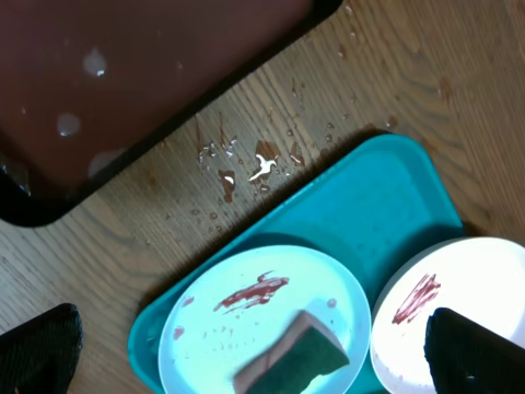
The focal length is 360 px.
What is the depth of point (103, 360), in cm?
29.1
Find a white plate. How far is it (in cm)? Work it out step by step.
Position in the image: (224, 337)
Opposite edges: (166, 320), (369, 318)
Size in the image = √((369 − 166)² + (320 − 318)²) = 203 px
Actual size ≈ 17.9 cm
Distance from the camera = focal length × actual size ÷ size in the image = 360 × 17.9 ÷ 203 = 31.7 cm
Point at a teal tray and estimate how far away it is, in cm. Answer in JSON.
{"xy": [373, 211], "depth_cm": 31.7}
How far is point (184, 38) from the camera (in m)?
0.248
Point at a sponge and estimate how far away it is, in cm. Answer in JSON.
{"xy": [307, 355], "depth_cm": 30.3}
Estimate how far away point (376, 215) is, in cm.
31.9
